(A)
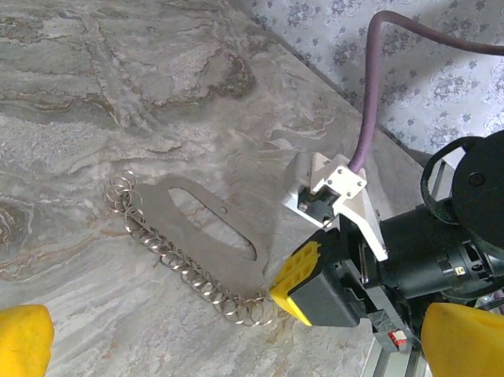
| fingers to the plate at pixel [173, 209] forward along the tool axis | 22.3 cm |
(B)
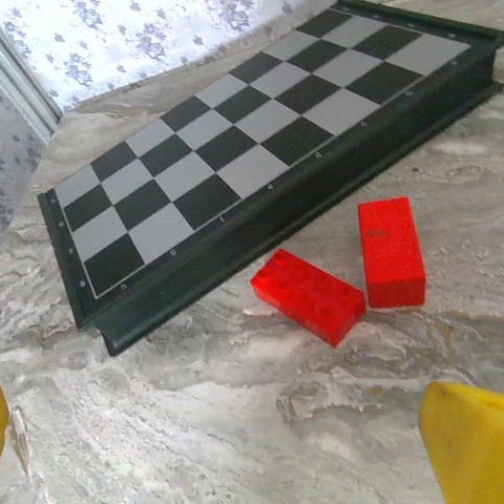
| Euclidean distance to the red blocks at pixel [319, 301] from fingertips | 15.9 cm |
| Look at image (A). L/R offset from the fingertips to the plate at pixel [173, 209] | 5.6 cm to the left |
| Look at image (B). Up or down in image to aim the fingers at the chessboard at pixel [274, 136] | up |
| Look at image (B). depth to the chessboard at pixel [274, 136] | 31.0 cm |
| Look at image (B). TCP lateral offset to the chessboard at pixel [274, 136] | 4.8 cm to the right |
